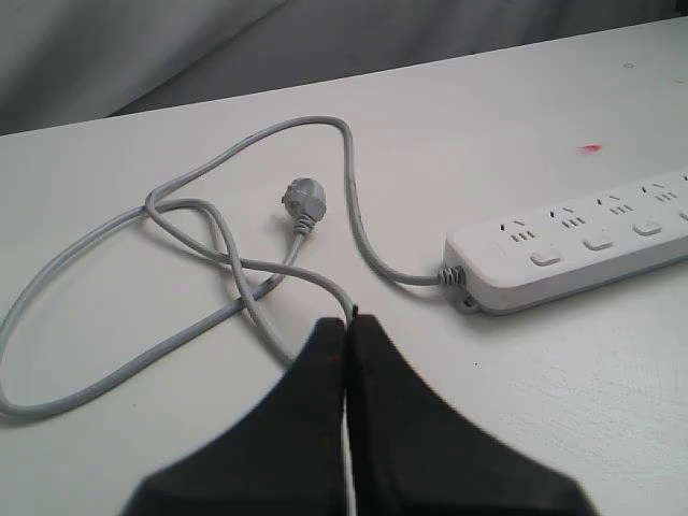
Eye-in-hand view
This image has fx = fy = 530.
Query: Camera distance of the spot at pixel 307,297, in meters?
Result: 0.373 meters
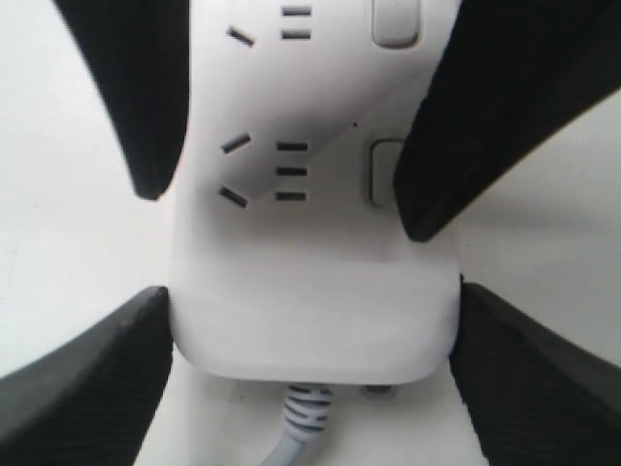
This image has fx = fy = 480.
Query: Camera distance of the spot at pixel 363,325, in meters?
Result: 0.109 meters
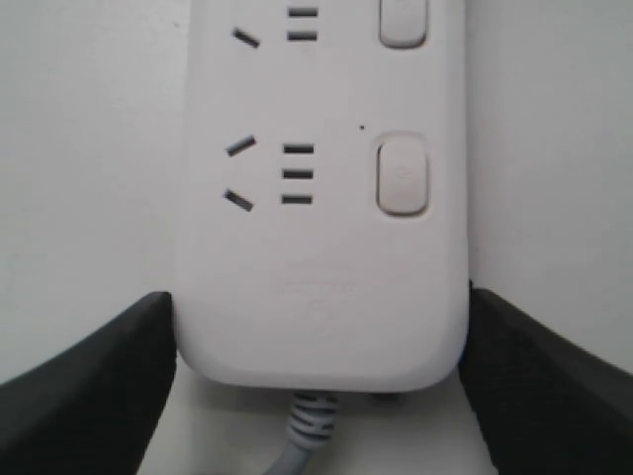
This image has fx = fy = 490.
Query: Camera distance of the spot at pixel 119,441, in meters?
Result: 0.076 meters
